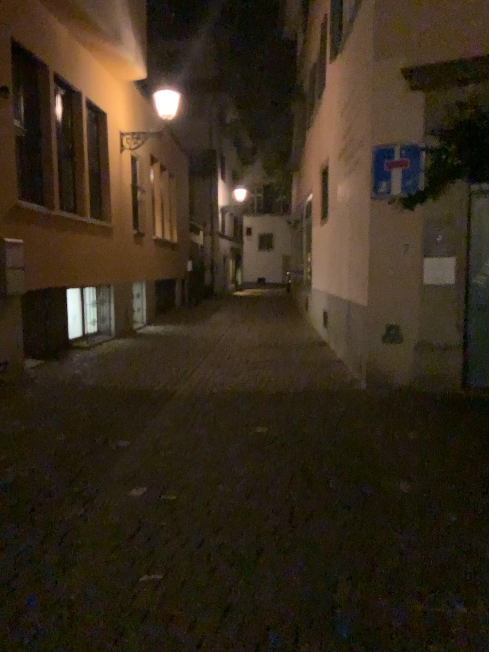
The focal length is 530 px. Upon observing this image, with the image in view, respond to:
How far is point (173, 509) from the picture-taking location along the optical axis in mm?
3139

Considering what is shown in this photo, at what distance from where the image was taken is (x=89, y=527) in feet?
9.66

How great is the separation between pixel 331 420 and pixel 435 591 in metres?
2.37

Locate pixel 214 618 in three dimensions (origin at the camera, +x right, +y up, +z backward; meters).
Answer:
(-0.12, -1.23, -2.20)

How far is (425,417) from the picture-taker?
4.64 meters

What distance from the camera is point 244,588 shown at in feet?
7.87

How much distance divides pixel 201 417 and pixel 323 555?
7.88 feet

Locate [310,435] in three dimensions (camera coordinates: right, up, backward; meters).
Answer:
(0.55, -0.95, -4.34)

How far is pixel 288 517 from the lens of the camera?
3027 millimetres

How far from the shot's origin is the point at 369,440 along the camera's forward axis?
4168 mm

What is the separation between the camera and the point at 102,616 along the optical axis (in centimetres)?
222

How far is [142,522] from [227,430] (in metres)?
1.59

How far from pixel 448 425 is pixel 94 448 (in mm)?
2860

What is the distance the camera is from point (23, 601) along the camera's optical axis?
7.61 feet

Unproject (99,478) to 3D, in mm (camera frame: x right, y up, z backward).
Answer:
(-961, -1067, -3568)

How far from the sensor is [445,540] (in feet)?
8.99
